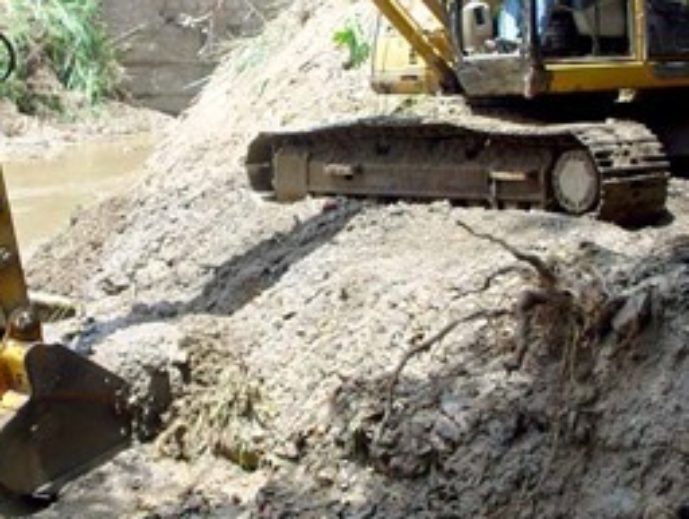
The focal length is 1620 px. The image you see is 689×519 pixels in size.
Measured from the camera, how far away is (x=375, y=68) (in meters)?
10.6

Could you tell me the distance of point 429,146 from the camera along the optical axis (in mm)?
9411

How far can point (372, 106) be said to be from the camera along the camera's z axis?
12644 millimetres

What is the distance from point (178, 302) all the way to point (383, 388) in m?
2.41

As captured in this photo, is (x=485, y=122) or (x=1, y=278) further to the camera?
(x=485, y=122)

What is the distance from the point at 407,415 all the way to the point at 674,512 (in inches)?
50.0

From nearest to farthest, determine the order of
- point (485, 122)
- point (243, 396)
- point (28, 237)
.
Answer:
point (243, 396) → point (485, 122) → point (28, 237)

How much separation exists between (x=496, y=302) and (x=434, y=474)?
0.95 m

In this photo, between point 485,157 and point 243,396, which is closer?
point 243,396

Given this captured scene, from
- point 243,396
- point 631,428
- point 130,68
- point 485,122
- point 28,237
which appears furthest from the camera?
point 130,68

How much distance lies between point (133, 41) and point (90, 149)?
12.5 feet

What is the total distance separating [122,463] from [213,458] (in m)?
0.43

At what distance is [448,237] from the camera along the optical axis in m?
8.44

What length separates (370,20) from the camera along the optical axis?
14.7 metres

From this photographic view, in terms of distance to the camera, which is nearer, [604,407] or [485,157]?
[604,407]

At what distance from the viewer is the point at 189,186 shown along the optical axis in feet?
36.8

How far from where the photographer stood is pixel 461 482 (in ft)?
21.5

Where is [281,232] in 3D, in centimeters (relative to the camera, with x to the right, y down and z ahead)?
(-37, -16, 949)

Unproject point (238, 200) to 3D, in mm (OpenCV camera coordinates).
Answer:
(-683, -381, 10385)

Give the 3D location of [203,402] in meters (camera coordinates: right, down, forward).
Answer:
(-0.68, 0.68, 7.76)

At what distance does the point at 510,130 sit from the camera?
8.82 metres

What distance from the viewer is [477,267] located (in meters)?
7.68

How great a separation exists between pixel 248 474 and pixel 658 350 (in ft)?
6.32
